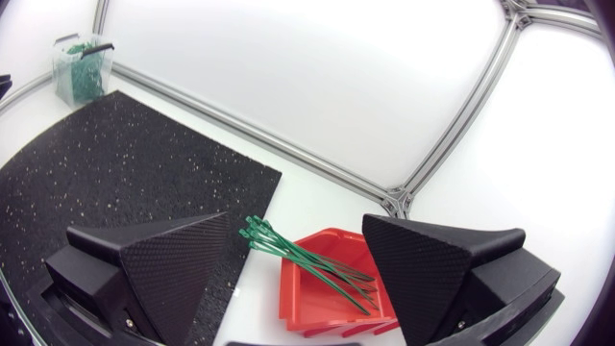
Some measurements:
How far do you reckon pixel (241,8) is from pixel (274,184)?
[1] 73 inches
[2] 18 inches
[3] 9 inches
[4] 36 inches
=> 2
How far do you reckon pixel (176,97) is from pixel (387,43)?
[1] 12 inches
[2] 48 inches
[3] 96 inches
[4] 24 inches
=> 4
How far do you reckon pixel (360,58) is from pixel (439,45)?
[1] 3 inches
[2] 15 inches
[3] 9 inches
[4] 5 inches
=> 3
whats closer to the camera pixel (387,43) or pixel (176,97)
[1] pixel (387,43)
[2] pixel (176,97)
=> 1
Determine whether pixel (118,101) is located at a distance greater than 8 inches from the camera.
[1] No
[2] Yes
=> 2
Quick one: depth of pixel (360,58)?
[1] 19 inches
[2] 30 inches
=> 1
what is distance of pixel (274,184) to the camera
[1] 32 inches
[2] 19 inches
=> 2
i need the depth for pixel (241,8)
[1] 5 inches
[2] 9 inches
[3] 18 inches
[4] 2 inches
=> 3
